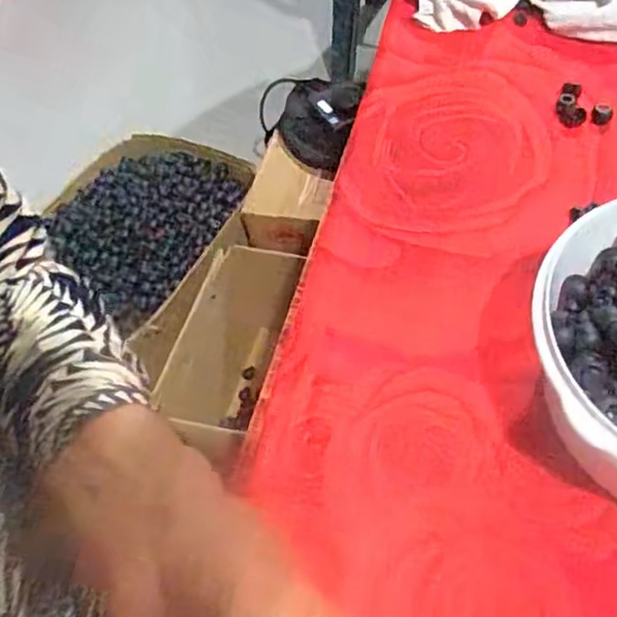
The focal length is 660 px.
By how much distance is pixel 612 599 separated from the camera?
285 millimetres

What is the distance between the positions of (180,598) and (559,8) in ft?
1.627

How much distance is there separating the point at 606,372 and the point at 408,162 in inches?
8.60

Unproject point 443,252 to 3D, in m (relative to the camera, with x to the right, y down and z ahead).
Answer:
(0.088, -0.037, 0.405)

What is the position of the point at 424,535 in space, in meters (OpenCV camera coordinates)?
(0.058, 0.105, 0.314)

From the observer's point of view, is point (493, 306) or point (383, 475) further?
point (493, 306)

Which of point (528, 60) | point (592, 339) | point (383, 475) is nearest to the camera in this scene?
point (592, 339)

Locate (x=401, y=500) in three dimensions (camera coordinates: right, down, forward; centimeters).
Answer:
(4.8, 9.1, 32.4)

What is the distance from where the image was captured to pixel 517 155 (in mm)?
437

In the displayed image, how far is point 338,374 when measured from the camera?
1.214 feet

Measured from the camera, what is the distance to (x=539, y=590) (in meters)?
0.293

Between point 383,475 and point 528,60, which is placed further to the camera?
point 528,60

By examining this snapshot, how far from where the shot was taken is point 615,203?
12.29 inches

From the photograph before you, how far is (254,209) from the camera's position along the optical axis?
2.803 feet

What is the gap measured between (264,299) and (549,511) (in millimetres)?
611

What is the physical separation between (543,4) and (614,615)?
0.456 meters

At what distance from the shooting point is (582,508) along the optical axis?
0.307 metres

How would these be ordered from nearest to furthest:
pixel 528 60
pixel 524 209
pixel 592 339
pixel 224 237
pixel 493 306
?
pixel 592 339 → pixel 493 306 → pixel 524 209 → pixel 528 60 → pixel 224 237

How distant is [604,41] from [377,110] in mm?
201

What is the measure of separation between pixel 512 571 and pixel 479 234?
0.200m

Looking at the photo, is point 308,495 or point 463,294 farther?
point 463,294

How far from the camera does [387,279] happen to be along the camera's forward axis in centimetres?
40.0

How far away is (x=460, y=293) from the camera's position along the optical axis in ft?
1.256
